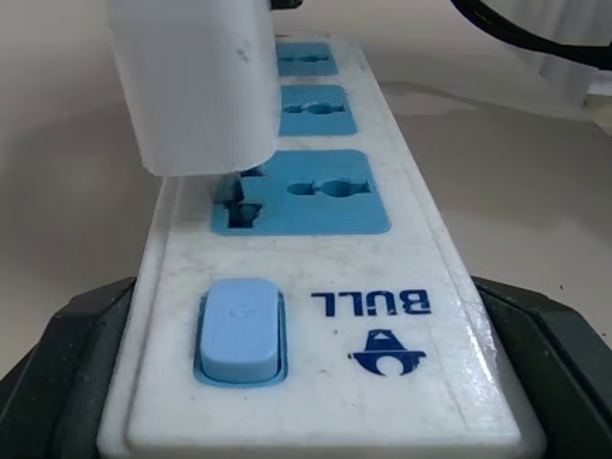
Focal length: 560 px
distance camera to the blue rocker switch @ (242, 328) - 3 inches
the blue rocker switch @ (242, 328) distance from the power strip @ (396, 422) - 1 inch
camera range to the power strip @ (396, 422) - 3 inches
